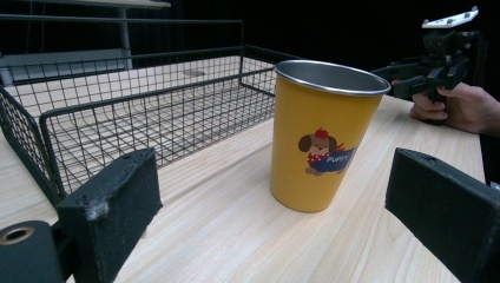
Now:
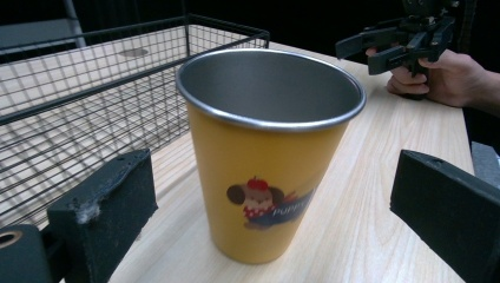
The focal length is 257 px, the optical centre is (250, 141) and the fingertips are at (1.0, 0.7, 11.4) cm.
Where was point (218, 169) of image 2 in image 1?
[296, 124]
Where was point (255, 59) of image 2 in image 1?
[315, 68]
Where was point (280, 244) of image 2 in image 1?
[325, 197]
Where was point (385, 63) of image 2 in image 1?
[408, 88]
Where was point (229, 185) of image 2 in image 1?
[301, 136]
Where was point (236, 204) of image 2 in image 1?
[303, 152]
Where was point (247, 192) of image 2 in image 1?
[313, 140]
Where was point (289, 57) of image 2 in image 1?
[338, 68]
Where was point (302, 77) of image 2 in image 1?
[346, 81]
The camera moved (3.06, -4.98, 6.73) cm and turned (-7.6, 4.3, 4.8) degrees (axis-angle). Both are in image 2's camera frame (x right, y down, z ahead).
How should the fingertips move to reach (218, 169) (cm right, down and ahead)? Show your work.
Match in image 1: (296, 124)
Lens distortion: small
Corrected for the turn = (296, 124) rotated by (7.6, -4.3, -4.8) degrees = (274, 87)
Disparity in y = 87 - 169 = -82 px
Pixels from centre = 87 - 141 = -54 px
Depth = (focal length * move down - pixels from centre * move ahead) / disparity = (257 * (-4.98) - (-54) * 6.73) / (-82) = (-1279.86 - (-363.42)) / (-82) = -916.44 / (-82) = 11.2 cm
Right of the camera = (x - centre x) * depth / focal length = (218 - 250) * 11.2 / 257 = -1.4 cm
Down from the camera = (y - centre y) * depth / focal length = (169 - 141) * 11.2 / 257 = 1.2 cm
Offset = (right, down, depth) - fingertips = (-1.4, 1.2, 11.2) - (1.0, 0.7, 11.4) = (-2.4, 0.5, -0.2) cm
Would the fingertips close on that exact spot? maybe
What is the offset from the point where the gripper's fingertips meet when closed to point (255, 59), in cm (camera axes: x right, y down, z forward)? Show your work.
Match in image 1: (315, 68)
Lens distortion: small
Corrected for the turn = (315, 68) rotated by (7.6, -4.3, -4.8) degrees = (290, 26)
Disparity in x = 290 - 255 = 35 px
Pixels from centre = 290 - 250 = 40 px
Depth = (focal length * move right - pixels from centre * move ahead) / disparity = (257 * 3.06 - 40 * 6.73) / 35 = (786.42 - 269.2) / 35 = 517.22 / 35 = 14.8 cm
Right of the camera = (x - centre x) * depth / focal length = (255 - 250) * 14.8 / 257 = 0.3 cm
Down from the camera = (y - centre y) * depth / focal length = (59 - 141) * 14.8 / 257 = -4.7 cm
Offset = (right, down, depth) - fingertips = (0.3, -4.7, 14.8) - (1.0, 0.7, 11.4) = (-0.7, -5.4, 3.4) cm
Would the fingertips close on that exact spot? no
